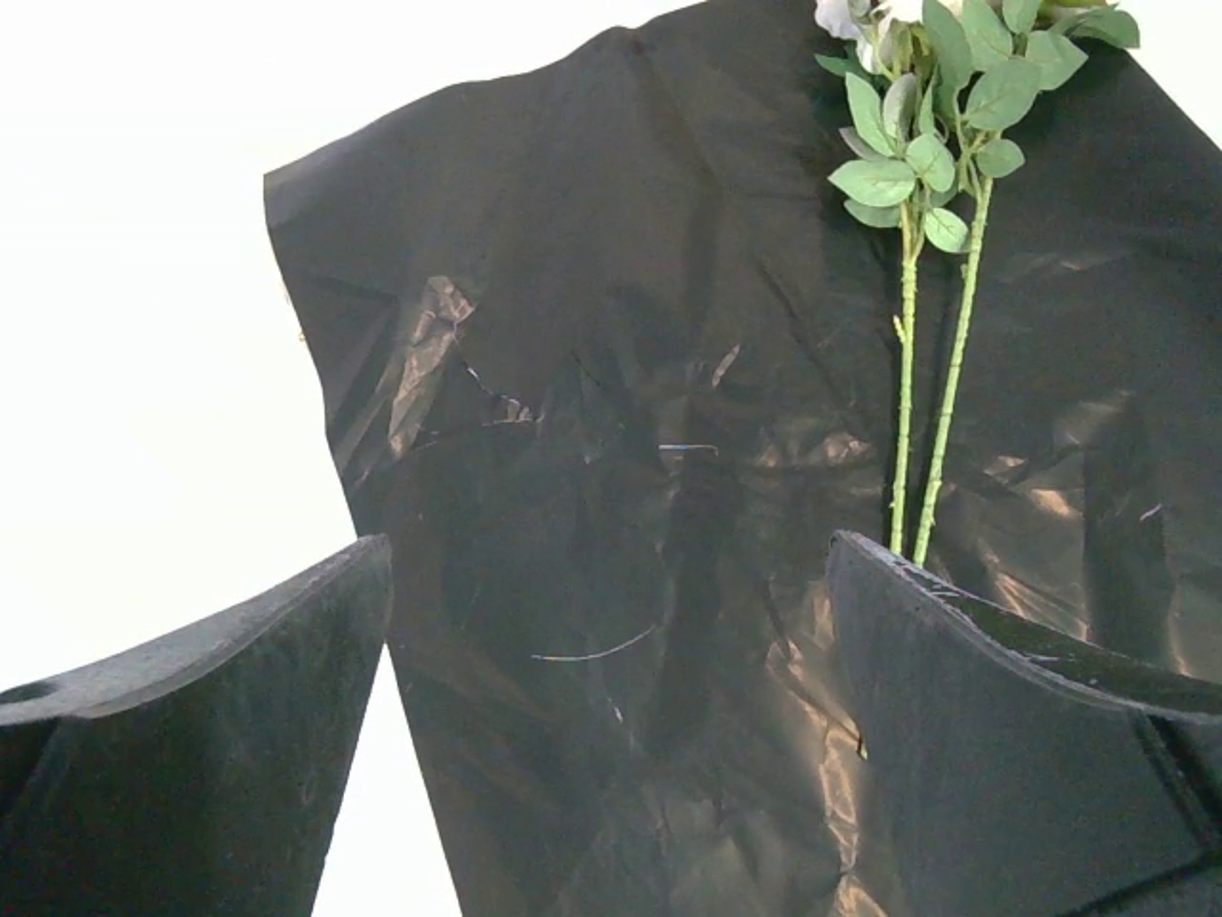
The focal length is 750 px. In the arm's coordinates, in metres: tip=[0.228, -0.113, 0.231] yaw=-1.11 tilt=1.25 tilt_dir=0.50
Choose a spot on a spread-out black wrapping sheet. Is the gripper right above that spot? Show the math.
Spread-out black wrapping sheet: pixel (611, 383)
Spot straight below the gripper: (670, 664)
Error right in the image ≈ -0.026 m
Error up in the image ≈ 0.145 m
Image right, in the arm's axes = (cos(yaw), sin(yaw)) = (cos(-1.11), sin(-1.11)) = (0.445, -0.896)
Image up, in the arm's axes = (-sin(yaw), cos(yaw)) = (0.896, 0.445)
Move = error right × image right + error up × image up = -0.026 × (0.445, -0.896) + 0.145 × (0.896, 0.445) = (0.118, 0.088) m
Goal = tip + move = (0.228, -0.113) + (0.118, 0.088) = (0.346, -0.025) m
Length of the move = √(0.118² + 0.088²) = 0.147 m
Lined up (within 0.02 m)? 0.147 ≥ 0.02, so no
